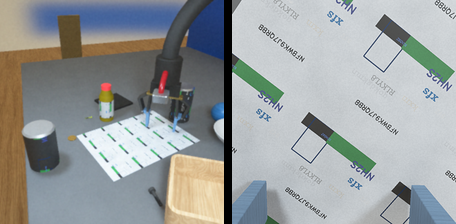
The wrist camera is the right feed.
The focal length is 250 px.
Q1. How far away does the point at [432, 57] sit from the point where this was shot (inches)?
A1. 5.2 inches

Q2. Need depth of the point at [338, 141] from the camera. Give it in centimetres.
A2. 13.9 centimetres

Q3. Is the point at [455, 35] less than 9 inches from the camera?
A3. yep

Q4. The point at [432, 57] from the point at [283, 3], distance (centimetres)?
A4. 8.1 centimetres

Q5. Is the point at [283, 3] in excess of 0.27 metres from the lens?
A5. nope

